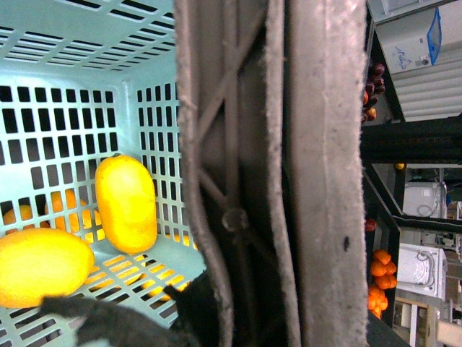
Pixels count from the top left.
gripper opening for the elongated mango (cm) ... 5.8
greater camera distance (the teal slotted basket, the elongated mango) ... elongated mango
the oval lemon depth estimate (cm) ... 23.3
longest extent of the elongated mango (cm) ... 10.7
